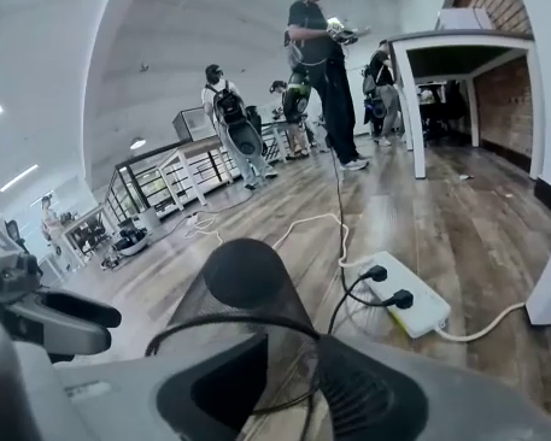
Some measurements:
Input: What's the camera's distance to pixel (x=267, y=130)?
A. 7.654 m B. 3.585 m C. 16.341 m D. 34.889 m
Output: B.
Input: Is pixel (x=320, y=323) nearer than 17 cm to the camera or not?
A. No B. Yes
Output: A.
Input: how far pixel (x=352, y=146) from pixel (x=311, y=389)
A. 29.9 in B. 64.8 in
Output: B.
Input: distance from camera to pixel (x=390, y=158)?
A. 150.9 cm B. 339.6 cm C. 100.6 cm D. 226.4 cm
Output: A.
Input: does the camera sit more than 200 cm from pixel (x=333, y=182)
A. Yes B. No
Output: B.
